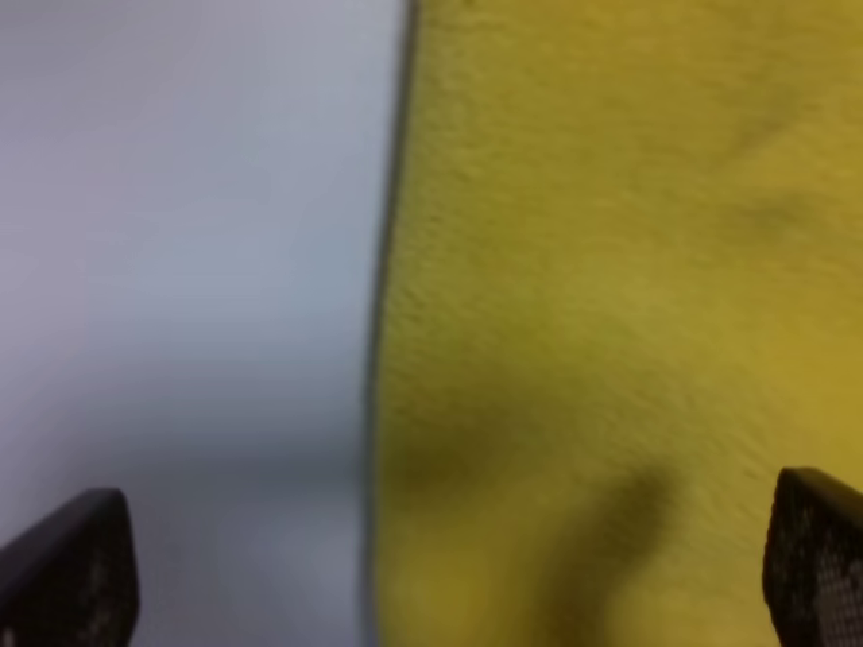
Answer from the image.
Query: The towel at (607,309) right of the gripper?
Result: Yes.
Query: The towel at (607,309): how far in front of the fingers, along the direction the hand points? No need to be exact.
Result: 4 cm.
